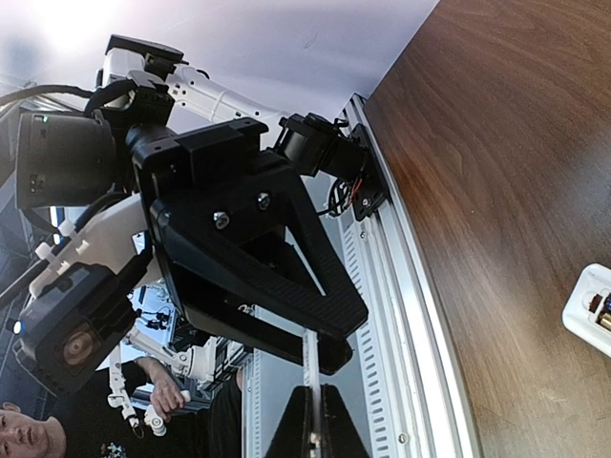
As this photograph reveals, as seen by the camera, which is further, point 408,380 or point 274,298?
point 408,380

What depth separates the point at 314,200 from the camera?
650 mm

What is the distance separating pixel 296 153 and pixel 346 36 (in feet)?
0.932

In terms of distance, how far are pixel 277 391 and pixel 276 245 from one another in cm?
48.1

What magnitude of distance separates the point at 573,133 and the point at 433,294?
209 millimetres

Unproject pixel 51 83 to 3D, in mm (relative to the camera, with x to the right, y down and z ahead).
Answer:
(-605, -336, 535)

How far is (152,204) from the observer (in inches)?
4.83

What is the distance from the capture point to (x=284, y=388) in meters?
0.518

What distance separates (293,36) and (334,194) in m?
0.311

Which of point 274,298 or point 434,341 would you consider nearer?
point 274,298

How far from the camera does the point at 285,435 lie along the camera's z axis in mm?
66

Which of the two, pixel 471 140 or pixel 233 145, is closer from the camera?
pixel 233 145

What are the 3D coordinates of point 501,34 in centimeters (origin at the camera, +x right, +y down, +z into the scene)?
(23.6, -23.7, 30.1)

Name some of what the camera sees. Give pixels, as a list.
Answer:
- gold battery (606, 320)

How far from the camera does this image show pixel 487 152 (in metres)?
0.296

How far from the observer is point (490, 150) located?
0.293 meters

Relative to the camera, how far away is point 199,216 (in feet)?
0.390

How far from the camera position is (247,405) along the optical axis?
3.03 inches
